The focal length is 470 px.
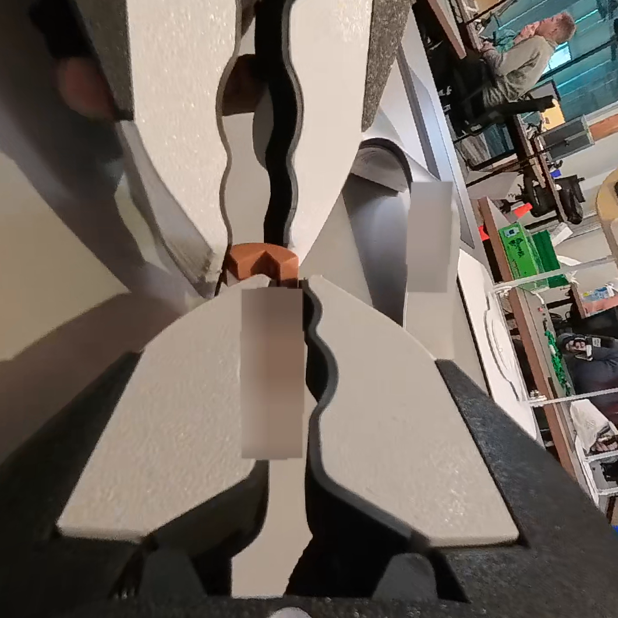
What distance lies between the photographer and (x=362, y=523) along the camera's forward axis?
0.068 m

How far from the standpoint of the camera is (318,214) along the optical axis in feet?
0.480

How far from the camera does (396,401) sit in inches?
3.42

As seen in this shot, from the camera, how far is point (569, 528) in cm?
6.7

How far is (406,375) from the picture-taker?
9.3cm

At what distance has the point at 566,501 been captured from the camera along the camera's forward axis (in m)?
0.071

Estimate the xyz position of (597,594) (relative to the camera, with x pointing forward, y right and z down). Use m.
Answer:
(0.060, 0.036, 0.036)

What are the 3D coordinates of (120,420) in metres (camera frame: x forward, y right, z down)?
(0.079, -0.033, 0.019)

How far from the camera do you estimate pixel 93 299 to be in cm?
14.0

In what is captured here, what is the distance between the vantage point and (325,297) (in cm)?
11.6

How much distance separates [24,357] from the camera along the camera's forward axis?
11.9 centimetres

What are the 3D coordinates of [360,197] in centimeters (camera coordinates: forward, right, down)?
(35.0, 3.7, -8.2)
